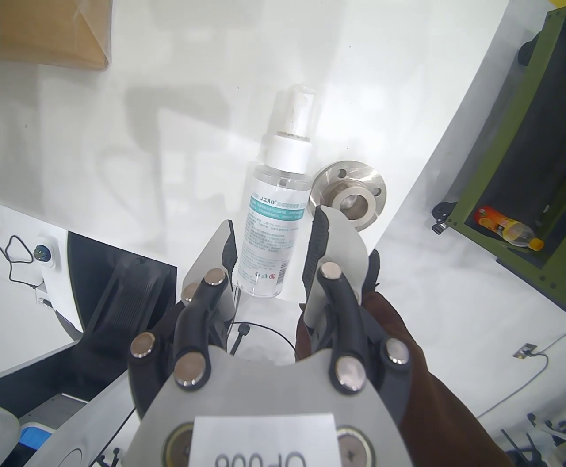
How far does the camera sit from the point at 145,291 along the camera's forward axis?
625 millimetres

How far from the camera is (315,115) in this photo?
0.140m

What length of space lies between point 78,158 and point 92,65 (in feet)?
0.253

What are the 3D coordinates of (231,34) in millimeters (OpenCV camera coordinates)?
(-27, -119, 124)

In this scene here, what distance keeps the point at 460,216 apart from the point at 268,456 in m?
0.859

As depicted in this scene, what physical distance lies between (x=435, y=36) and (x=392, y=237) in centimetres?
83.5

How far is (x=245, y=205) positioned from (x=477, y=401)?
221.4 cm

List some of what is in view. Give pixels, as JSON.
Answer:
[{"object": "spray bottle", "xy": [265, 248]}]

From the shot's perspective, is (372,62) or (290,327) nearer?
(372,62)

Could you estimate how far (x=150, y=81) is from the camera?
0.139 metres

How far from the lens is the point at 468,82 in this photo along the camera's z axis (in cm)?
12.2

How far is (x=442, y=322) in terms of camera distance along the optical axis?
1.011 meters

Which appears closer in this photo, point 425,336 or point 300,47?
point 300,47

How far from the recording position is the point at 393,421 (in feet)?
0.158

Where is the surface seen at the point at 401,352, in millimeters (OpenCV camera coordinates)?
(40, 40, 65)

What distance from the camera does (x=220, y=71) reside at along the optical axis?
133 millimetres

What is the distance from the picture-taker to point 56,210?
186 mm

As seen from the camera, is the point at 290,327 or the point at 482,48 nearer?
the point at 482,48
